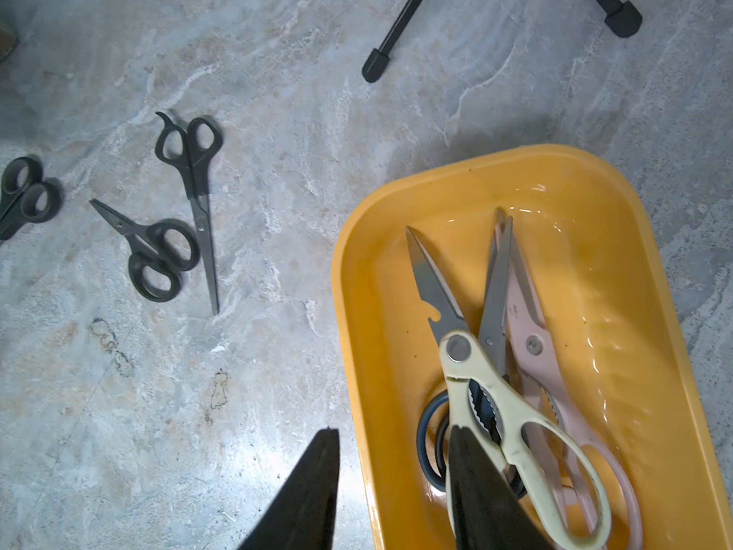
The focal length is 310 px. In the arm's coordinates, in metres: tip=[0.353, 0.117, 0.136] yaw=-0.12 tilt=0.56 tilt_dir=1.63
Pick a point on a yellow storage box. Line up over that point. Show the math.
Yellow storage box: pixel (344, 304)
Going straight down, the gripper lands at: (410, 359)
Gap right in the picture ≈ -0.034 m
Gap up in the picture ≈ 0.037 m
Picture right, in the arm's axes = (cos(yaw), sin(yaw)) = (cos(-0.12), sin(-0.12)) = (0.993, -0.120)
Picture up, in the arm's axes = (-sin(yaw), cos(yaw)) = (0.120, 0.993)
Move = gap right * picture right + gap up * picture up = -0.034 * (0.993, -0.120) + 0.037 * (0.120, 0.993) = (-0.029, 0.041) m
New position = tip + move = (0.353, 0.117) + (-0.029, 0.041) = (0.324, 0.158) m
Length of the move = sqrt((-0.029)^2 + 0.041^2) = 0.050 m
Lined up before moving (within 0.02 m)? 0.050 >= 0.02, so no
